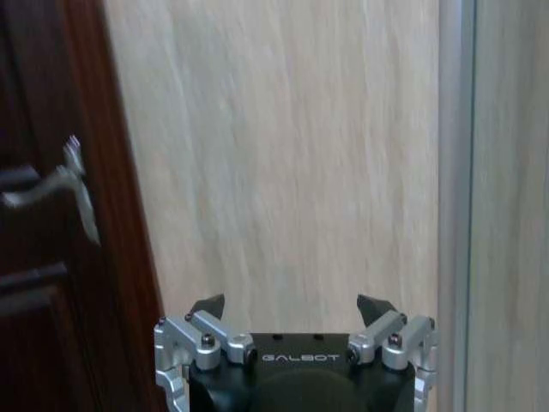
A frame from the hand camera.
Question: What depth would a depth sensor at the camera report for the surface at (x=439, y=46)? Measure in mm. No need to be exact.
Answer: 455mm

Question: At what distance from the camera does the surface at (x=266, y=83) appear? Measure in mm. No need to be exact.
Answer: 430mm

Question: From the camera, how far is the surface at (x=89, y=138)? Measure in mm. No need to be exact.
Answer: 393mm

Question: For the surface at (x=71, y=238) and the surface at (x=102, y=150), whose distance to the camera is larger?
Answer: The surface at (x=71, y=238)

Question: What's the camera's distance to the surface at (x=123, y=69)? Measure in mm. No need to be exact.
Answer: 402mm

